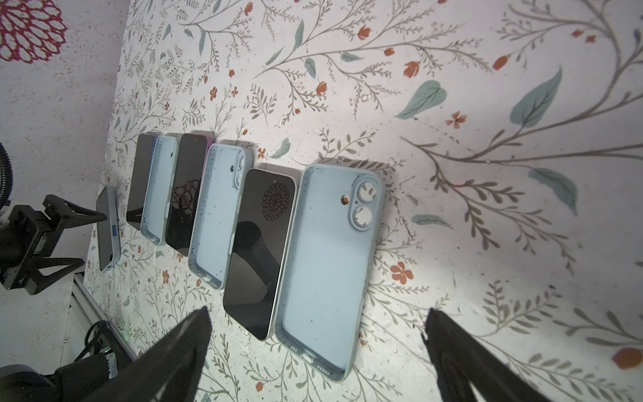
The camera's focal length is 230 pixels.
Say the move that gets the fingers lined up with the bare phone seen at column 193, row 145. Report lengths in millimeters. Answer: 162 mm to the left and 9 mm up.
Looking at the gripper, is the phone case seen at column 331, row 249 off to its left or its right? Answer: Right.
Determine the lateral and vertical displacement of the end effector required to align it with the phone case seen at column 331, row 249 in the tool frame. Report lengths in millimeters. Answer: 12 mm to the right and 33 mm down.
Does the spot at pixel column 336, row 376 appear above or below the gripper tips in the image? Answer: Below.
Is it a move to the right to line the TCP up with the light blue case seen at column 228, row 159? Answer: No.
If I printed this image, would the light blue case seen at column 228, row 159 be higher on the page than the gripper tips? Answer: Yes.
